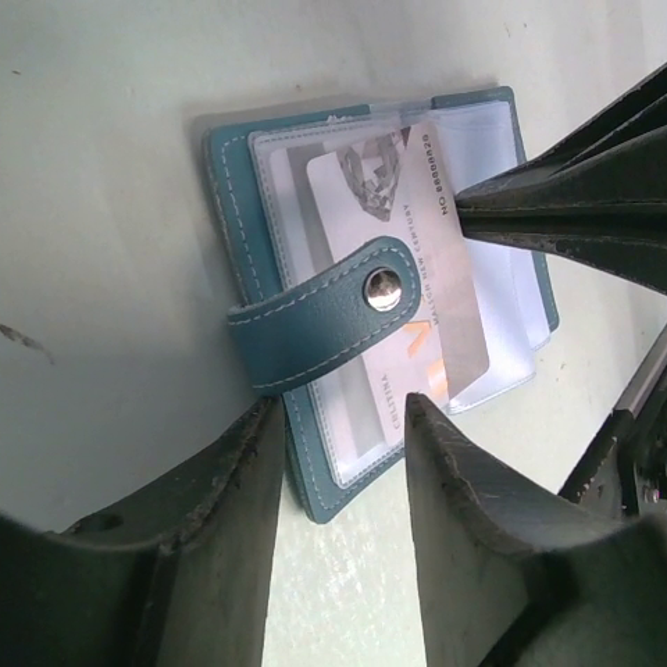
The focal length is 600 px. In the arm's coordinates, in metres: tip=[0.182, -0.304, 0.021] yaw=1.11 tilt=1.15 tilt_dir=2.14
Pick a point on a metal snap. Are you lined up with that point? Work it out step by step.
Metal snap: pixel (384, 289)
Spot straight below the gripper: (314, 404)
Offset right in the image: about -0.003 m
Offset up in the image: about 0.027 m
Image right, in the arm's axes = (cos(yaw), sin(yaw)) = (cos(1.11), sin(1.11)) = (0.445, 0.896)
Image up, in the arm's axes = (-sin(yaw), cos(yaw)) = (-0.896, 0.445)
Move = offset right * image right + offset up * image up = -0.003 * (0.445, 0.896) + 0.027 * (-0.896, 0.445) = (-0.026, 0.009) m
Target = tip + move = (0.182, -0.304) + (-0.026, 0.009) = (0.156, -0.295) m
Length of the move = sqrt((-0.026)^2 + 0.009^2) = 0.028 m
Lined up (within 0.02 m)? 0.028 >= 0.02, so no
